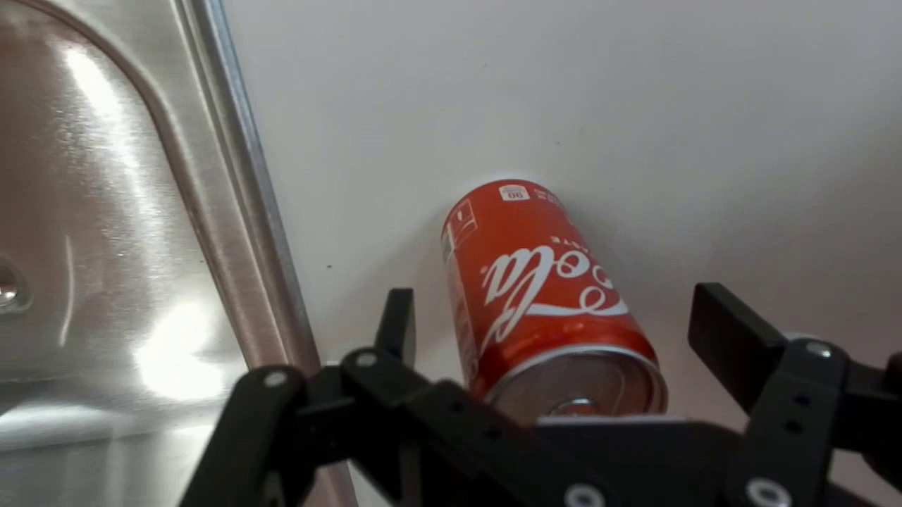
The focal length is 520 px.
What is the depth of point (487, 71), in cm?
19.3
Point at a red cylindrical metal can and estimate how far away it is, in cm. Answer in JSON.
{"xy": [559, 360], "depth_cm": 13.4}
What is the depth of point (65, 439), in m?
0.365
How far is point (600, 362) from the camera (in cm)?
13.6
